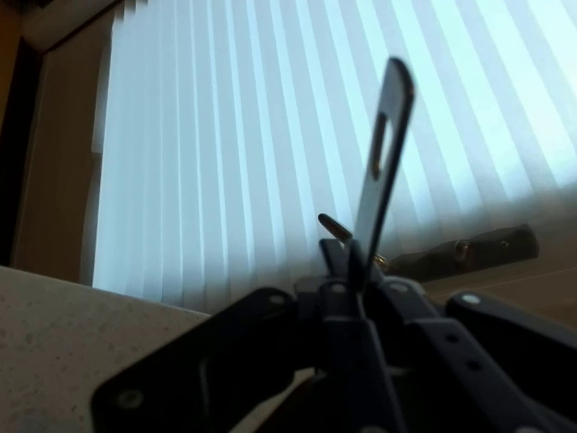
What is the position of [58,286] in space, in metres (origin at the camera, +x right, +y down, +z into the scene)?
(-0.099, 0.030, 0.183)

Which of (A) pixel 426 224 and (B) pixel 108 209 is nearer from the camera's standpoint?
(A) pixel 426 224

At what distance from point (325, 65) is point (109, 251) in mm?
535

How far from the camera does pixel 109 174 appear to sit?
36.62 inches

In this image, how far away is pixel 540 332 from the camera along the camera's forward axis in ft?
0.356

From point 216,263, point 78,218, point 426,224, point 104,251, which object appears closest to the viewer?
point 426,224

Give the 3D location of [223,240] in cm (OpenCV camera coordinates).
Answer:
(-10.7, 4.0, 71.7)

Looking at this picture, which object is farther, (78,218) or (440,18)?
(78,218)

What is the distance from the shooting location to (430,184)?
1.916 ft

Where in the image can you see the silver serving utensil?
(372, 201)

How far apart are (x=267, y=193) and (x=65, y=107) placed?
2.494 ft

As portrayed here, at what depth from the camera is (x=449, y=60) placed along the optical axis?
63.3 cm

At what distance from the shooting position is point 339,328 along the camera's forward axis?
3.94 inches

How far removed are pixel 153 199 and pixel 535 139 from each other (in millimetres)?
628

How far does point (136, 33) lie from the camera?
1080mm

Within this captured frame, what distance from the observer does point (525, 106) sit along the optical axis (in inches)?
22.12

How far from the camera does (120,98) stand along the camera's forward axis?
3.321 feet

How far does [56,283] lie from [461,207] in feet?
1.603
